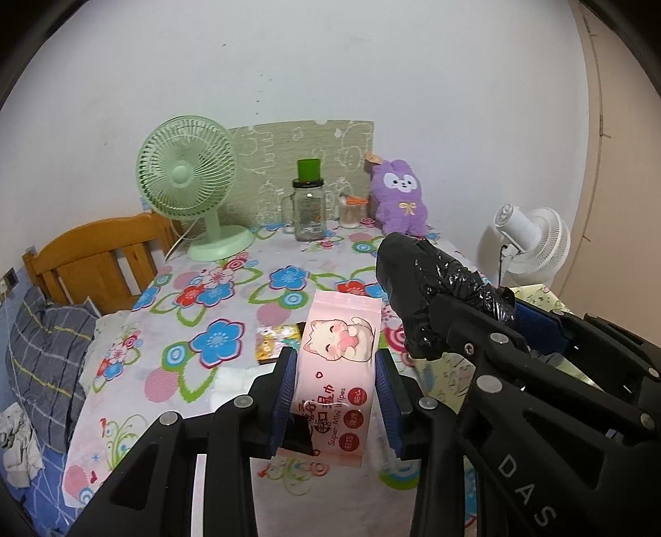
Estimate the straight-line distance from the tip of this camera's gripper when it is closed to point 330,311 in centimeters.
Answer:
2.3

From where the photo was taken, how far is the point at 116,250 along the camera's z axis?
1.988ft

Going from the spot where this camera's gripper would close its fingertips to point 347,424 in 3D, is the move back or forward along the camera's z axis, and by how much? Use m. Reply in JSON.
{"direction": "back", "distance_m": 0.031}

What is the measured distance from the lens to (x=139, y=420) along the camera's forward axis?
0.686 ft

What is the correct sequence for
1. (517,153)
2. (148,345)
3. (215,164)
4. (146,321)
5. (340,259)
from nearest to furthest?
(148,345) → (146,321) → (215,164) → (340,259) → (517,153)

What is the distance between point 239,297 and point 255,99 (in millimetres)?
493

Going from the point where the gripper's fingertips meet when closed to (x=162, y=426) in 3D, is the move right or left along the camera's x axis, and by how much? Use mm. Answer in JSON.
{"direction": "left", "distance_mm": 53}

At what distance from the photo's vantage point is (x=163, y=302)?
39.7 centimetres

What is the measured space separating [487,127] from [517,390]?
2.873 feet

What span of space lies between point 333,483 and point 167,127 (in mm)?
568

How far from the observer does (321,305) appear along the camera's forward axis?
0.450ft

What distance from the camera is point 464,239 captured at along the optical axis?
802mm

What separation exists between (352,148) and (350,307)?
0.600 metres

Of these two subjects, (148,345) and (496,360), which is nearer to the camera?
(496,360)

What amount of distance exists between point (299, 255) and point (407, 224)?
267mm

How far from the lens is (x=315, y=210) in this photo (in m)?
0.541

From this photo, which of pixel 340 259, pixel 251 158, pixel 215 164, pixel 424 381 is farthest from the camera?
pixel 251 158

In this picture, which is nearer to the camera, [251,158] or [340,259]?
[340,259]

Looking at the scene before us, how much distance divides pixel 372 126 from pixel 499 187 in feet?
1.646

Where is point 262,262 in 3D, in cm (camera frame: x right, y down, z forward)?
(-14.3, -5.3, 50.3)

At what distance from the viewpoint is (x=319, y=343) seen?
12.2cm

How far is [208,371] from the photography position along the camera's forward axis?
0.927 ft

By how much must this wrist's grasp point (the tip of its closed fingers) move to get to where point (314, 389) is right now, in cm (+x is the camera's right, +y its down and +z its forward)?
(-0.8, 1.0, -2.4)

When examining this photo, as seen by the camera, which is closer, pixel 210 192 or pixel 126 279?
pixel 210 192

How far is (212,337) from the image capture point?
0.332 meters

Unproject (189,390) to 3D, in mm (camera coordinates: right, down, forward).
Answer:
(-175, 124, 257)

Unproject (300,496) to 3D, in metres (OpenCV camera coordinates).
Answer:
(-0.029, 0.184, 0.169)
